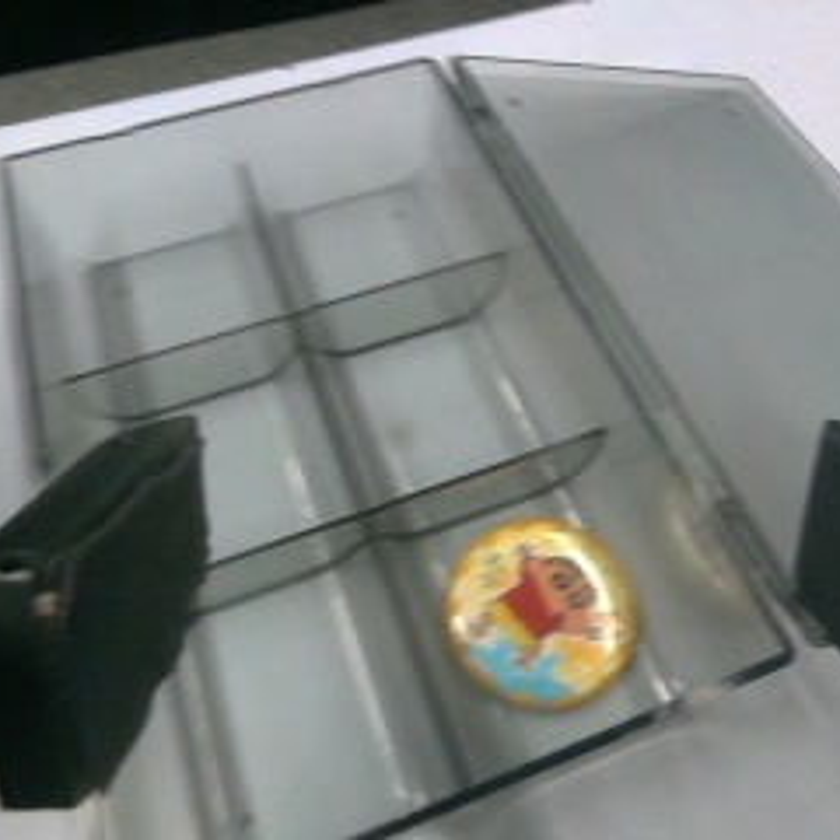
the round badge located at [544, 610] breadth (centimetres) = 4.3
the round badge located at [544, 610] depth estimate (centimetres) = 17.7
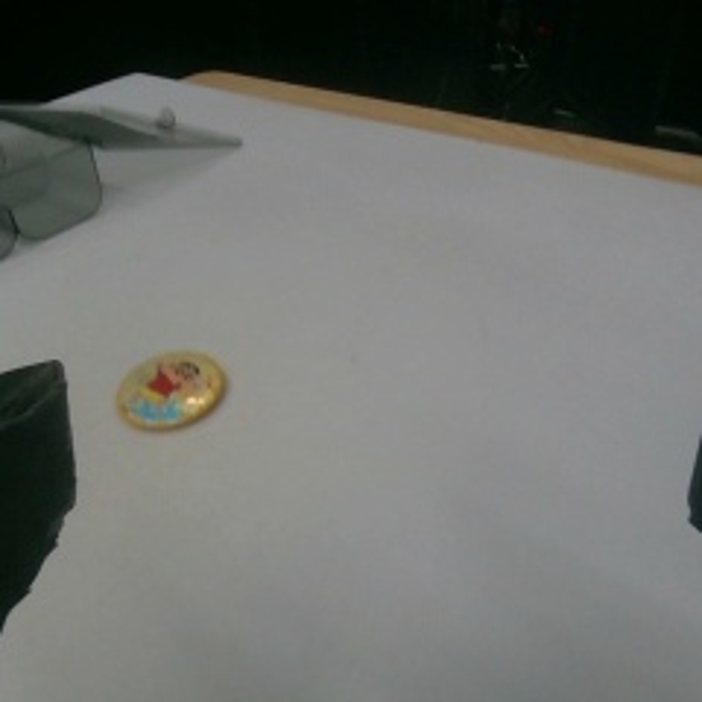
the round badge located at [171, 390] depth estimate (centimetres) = 25.8
